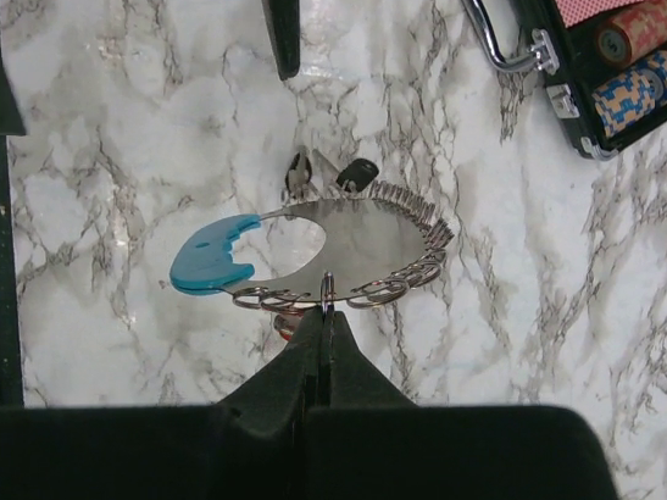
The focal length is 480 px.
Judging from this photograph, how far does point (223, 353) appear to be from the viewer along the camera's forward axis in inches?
16.15

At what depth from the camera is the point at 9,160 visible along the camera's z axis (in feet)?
1.137

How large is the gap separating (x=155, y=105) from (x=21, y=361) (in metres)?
0.231

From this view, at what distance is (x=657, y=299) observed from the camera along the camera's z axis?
469mm

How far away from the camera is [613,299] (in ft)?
1.511

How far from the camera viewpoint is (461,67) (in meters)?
0.379

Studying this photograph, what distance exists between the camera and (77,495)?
3.1cm

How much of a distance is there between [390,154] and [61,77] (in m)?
0.246

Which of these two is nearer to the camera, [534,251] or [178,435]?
[178,435]

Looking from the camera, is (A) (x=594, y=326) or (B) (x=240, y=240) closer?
(B) (x=240, y=240)

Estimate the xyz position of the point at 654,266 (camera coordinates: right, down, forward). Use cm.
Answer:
(31.6, 1.6, 45.8)

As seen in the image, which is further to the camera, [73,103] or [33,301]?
[33,301]

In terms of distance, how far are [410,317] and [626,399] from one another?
0.271 metres

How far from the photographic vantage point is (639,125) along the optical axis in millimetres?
379

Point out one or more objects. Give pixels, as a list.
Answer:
- black end clips (357, 176)
- keyring (355, 234)
- red key (283, 321)

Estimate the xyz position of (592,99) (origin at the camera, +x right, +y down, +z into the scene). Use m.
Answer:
(0.197, -0.115, 0.359)

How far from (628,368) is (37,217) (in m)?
0.563

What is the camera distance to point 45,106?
0.341 metres
